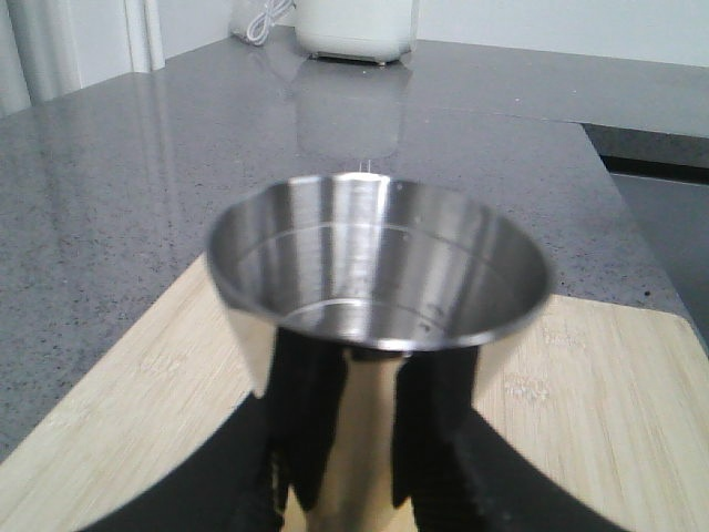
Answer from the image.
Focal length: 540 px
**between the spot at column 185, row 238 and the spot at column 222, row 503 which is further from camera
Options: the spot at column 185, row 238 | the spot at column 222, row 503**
the spot at column 185, row 238

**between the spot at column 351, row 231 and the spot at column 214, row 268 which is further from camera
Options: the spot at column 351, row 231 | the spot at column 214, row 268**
the spot at column 351, row 231

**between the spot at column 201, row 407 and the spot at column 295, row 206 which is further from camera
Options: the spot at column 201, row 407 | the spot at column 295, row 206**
the spot at column 201, row 407

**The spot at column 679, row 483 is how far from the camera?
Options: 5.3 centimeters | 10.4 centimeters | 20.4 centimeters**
20.4 centimeters

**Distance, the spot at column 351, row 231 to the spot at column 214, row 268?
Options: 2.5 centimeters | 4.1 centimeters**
4.1 centimeters

